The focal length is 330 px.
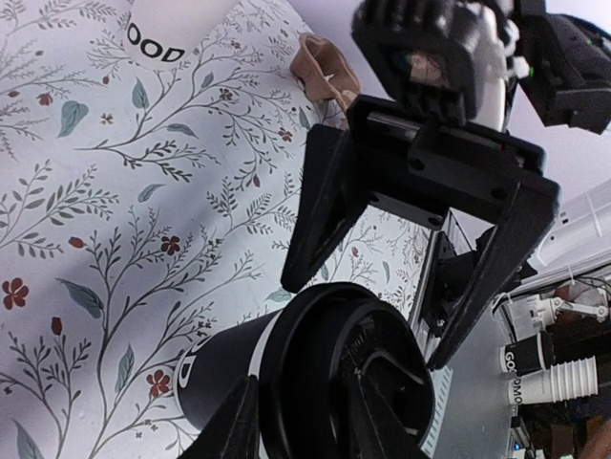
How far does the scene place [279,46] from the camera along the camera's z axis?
0.393m

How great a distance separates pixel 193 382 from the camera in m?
0.146

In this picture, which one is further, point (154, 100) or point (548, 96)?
point (154, 100)

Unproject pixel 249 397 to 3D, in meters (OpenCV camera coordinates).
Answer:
(-0.014, 0.046, 0.078)

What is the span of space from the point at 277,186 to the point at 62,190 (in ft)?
0.594

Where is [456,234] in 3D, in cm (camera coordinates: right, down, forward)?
(31.2, 2.0, 61.0)

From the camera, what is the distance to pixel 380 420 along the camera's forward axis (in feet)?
0.217

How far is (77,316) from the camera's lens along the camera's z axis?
144mm

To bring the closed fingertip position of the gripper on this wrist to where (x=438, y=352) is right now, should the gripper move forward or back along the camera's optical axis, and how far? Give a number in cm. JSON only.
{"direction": "forward", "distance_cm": 1.9}

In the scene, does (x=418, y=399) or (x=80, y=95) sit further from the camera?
(x=80, y=95)

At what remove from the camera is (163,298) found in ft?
0.606

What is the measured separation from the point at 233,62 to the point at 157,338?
279 millimetres

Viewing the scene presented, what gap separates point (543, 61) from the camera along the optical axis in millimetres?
136

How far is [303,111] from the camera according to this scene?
1.218 ft

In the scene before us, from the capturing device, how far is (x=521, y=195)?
10.6 centimetres

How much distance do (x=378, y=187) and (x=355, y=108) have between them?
50mm

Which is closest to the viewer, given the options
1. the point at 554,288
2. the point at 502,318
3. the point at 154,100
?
the point at 154,100

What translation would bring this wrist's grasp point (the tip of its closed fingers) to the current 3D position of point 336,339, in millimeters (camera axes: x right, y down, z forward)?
(10, -16, 4)

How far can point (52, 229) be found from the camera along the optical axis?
14.8 centimetres

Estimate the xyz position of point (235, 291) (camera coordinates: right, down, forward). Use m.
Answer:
(-0.048, 0.046, 0.223)

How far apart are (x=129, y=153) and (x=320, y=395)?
0.195 meters

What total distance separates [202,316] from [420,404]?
0.462ft

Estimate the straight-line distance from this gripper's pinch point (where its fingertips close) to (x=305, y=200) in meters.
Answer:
0.083

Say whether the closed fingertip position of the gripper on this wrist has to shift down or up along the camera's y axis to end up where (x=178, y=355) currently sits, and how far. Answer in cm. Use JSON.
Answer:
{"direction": "down", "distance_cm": 2.7}

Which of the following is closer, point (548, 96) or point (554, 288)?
point (548, 96)

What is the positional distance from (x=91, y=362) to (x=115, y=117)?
16.4 centimetres

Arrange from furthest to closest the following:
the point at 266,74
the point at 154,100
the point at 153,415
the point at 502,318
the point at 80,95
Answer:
1. the point at 502,318
2. the point at 266,74
3. the point at 154,100
4. the point at 80,95
5. the point at 153,415
